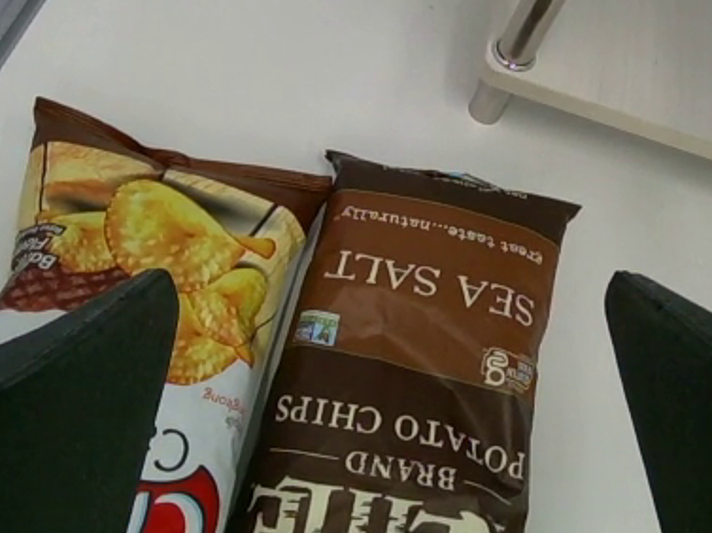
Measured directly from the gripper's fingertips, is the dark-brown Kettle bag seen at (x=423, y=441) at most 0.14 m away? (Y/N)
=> N
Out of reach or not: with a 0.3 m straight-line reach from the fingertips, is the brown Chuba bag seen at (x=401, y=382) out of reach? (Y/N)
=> N
